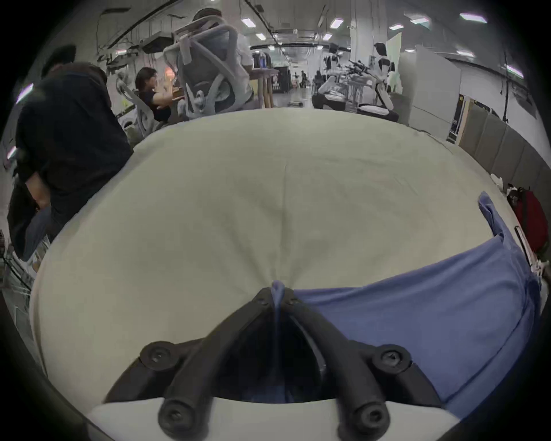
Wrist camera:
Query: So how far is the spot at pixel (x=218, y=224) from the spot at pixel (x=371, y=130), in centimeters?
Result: 52.9 centimeters.
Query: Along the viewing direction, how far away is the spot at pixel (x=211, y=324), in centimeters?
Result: 10.5 centimeters.
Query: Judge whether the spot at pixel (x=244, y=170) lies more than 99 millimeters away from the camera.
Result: Yes.
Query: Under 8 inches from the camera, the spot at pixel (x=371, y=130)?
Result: No.
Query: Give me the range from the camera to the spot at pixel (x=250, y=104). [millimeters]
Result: 897 millimeters.
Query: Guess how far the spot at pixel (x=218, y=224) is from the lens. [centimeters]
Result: 17.3 centimeters.
